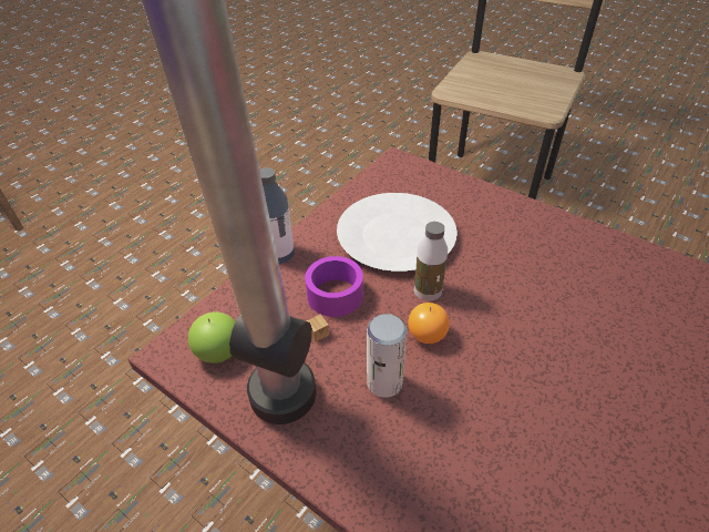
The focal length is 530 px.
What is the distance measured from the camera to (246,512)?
1259mm

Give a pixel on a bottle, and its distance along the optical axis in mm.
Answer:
(431, 263), 844 mm

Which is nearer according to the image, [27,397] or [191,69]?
[191,69]

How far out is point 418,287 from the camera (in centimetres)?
89.8

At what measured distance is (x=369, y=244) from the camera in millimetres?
1006

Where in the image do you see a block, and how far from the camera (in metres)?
(319, 327), 0.836 metres

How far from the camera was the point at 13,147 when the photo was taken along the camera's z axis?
2.444m

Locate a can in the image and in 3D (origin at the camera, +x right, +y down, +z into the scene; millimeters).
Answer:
(386, 355), at (42, 118, 696)

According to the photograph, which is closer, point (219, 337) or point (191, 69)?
point (191, 69)

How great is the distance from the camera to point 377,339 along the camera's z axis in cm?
68.4

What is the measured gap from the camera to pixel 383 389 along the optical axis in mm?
754

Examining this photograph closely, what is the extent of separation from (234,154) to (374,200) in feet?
2.145

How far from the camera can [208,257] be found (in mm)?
1893

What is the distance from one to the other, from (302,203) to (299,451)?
1.485 meters

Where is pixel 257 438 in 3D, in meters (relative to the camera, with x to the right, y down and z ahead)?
(-0.134, 0.239, 0.732)

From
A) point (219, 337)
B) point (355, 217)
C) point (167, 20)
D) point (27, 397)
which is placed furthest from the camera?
point (27, 397)

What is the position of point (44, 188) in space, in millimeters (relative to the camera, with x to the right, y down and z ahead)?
(-1296, -322, 2210)

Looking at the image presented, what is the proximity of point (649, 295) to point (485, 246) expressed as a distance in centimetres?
28.8

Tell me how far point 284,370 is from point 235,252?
19.2cm

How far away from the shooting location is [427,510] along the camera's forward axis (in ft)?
2.161

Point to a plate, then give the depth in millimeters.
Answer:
(391, 229), 1035 millimeters
